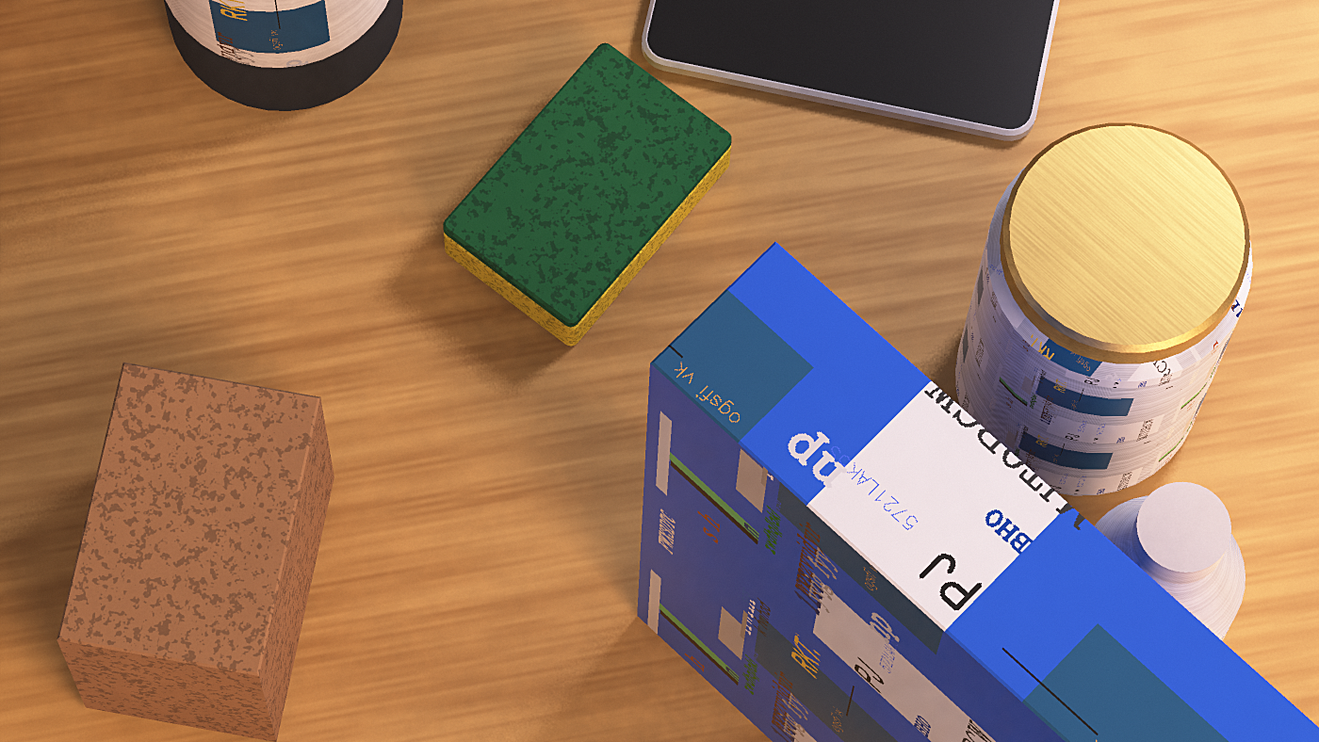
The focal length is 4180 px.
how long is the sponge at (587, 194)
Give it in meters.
0.10

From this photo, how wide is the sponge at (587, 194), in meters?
0.06

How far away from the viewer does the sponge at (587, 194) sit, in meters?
1.51

